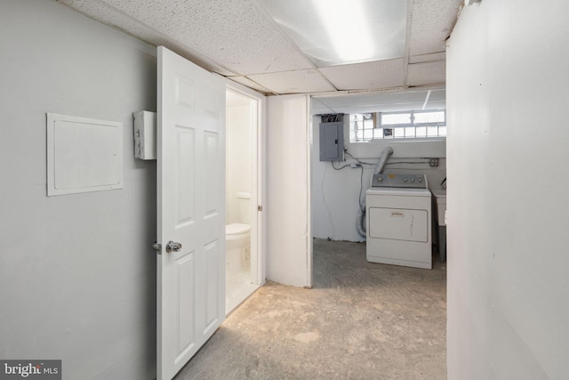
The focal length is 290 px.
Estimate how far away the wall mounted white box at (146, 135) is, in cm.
153.9
